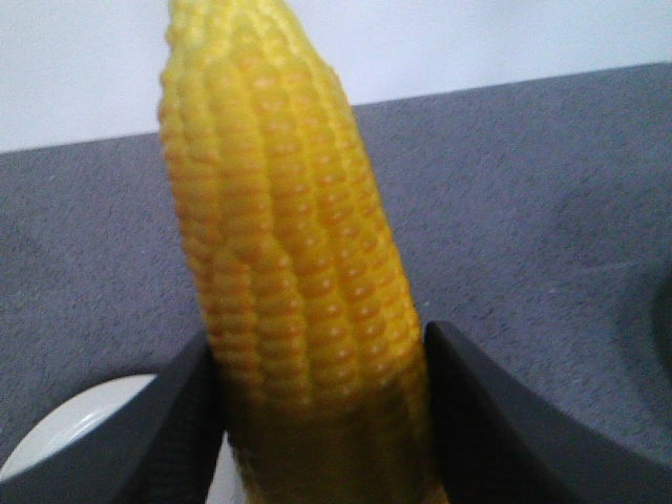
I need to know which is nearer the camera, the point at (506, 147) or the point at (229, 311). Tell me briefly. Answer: Closer: the point at (229, 311)
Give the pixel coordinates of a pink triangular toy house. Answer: I can't find the pink triangular toy house in this picture.
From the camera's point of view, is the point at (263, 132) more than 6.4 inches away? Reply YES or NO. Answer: NO
